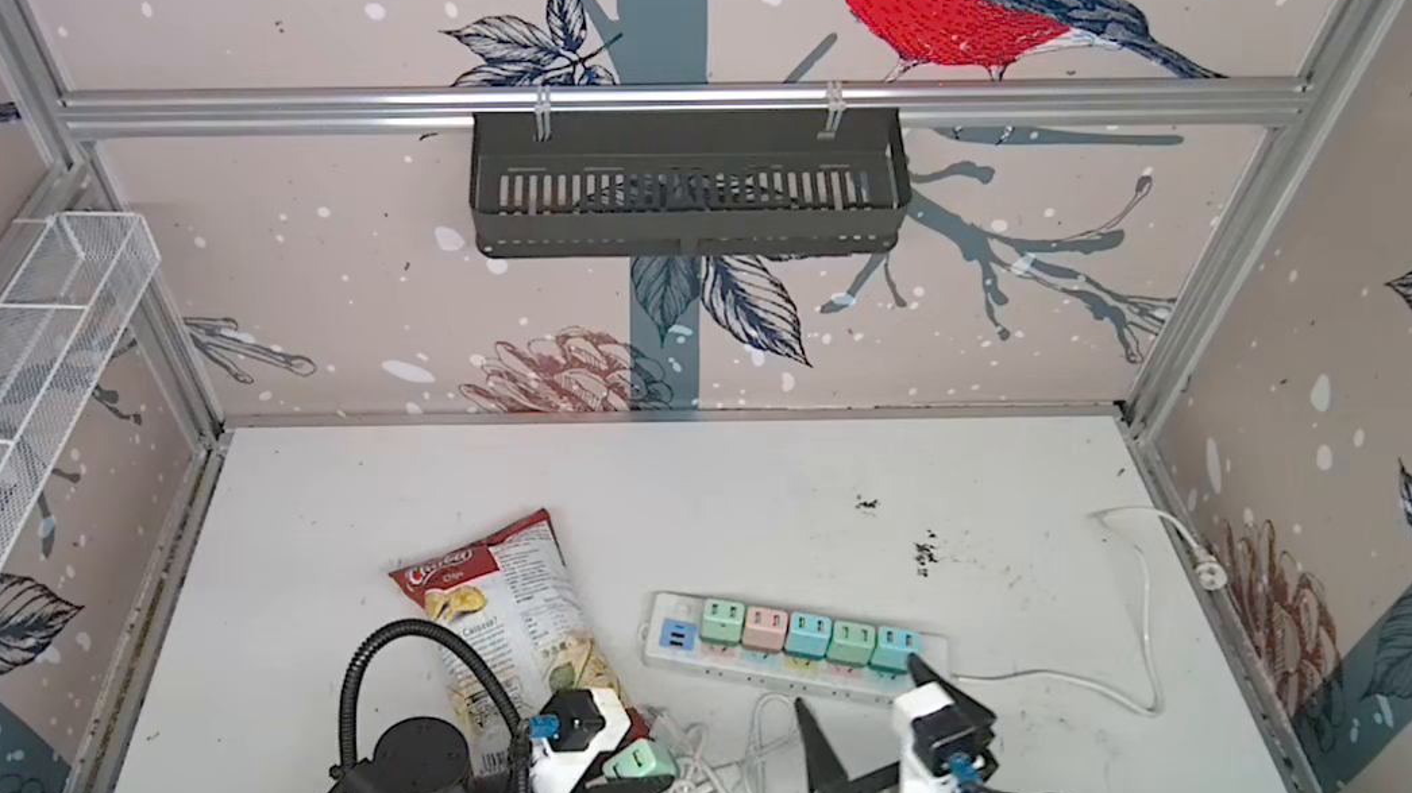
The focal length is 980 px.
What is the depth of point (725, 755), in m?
0.924
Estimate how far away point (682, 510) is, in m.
1.134
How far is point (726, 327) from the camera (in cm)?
119.2
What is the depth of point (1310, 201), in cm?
97.8
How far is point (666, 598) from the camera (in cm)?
102.4
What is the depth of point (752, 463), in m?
1.210
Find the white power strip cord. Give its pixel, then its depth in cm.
(1214, 575), 110.4 cm
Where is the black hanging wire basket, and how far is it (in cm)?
(547, 184), 95.6 cm
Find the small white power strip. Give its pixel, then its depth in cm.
(755, 503), 113.3 cm
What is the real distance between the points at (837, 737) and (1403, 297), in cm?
61.6
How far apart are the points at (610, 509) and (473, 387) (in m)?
0.261
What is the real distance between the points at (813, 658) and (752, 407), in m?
0.403
